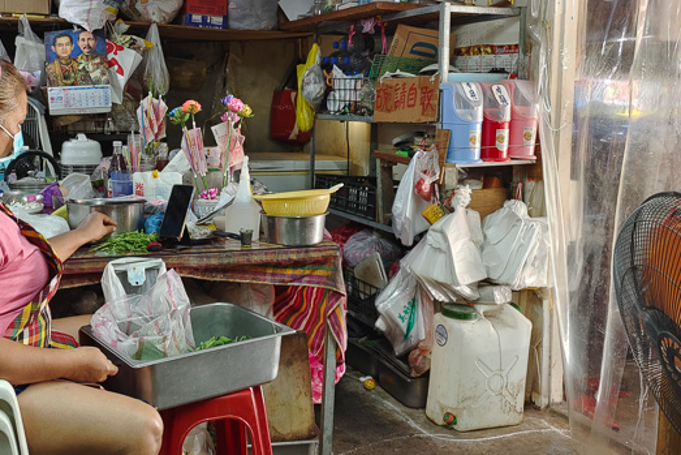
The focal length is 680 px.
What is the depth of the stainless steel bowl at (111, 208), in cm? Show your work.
Edge pixels: (67, 218), (142, 213)
True size ≈ 26.4 cm
Size in pixels = √((142 - 67)² + (218 - 213)²) = 75 px
Distance = focal length · true size / size in pixels = 680 · 26.4 / 75 = 239.4 cm
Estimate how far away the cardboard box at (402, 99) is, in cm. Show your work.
Edge pixels: (374, 99), (438, 99)
True size ≈ 30.6 cm
Size in pixels = 438 - 374 = 64 px
Distance = focal length · true size / size in pixels = 680 · 30.6 / 64 = 325.1 cm
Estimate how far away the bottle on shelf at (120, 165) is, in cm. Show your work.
Edge pixels: (119, 141), (119, 196)
True size ≈ 22.3 cm
Size in pixels = 196 - 141 = 55 px
Distance = focal length · true size / size in pixels = 680 · 22.3 / 55 = 275.7 cm
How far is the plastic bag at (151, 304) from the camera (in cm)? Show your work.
Edge pixels: (91, 322), (191, 322)
True size ≈ 28.0 cm
Size in pixels = 191 - 91 = 100 px
Distance = focal length · true size / size in pixels = 680 · 28.0 / 100 = 190.4 cm
